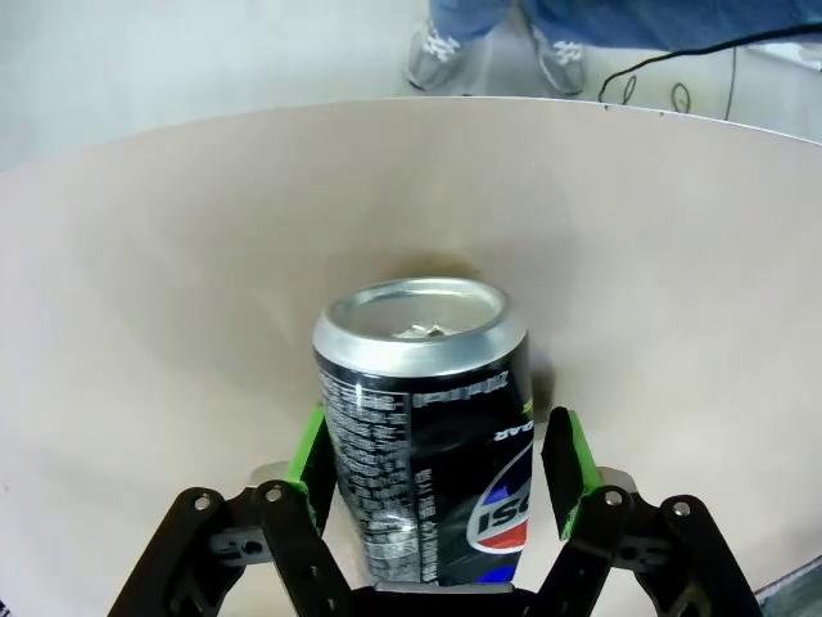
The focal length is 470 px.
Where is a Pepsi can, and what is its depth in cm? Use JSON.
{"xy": [424, 356], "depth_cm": 9.2}
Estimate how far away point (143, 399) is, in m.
0.143
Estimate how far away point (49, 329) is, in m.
0.131
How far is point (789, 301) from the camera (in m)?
0.141
